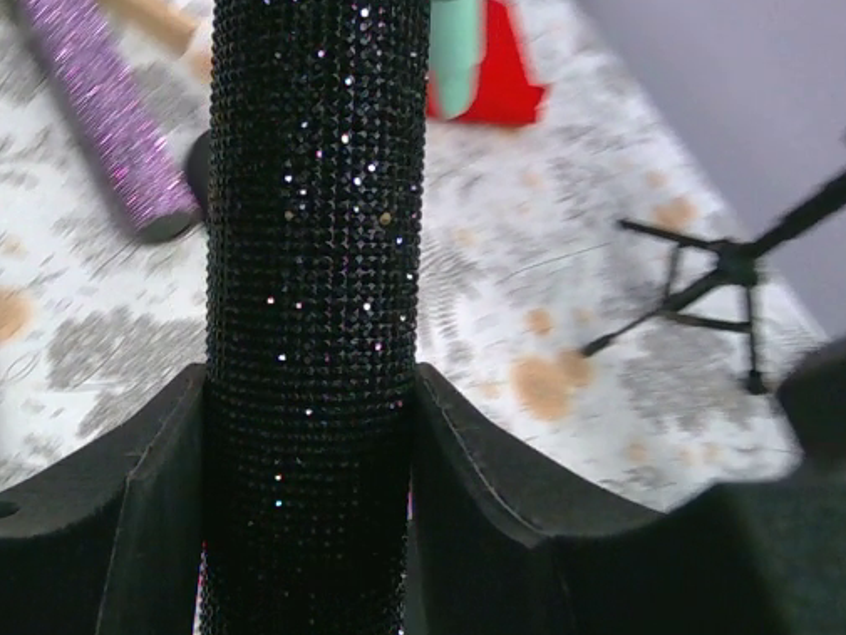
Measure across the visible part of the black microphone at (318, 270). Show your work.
True size ≈ 3.5 cm
Edges: (208, 267), (418, 274)
Apparent size = √((418 − 208)² + (274 − 267)²) = 210 px
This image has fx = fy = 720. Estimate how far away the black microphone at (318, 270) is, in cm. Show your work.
Distance = focal length × true size / apparent size = 720 × 3.5 / 210 = 12.0 cm
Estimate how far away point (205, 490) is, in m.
0.117
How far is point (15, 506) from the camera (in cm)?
7.3
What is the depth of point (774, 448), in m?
0.544
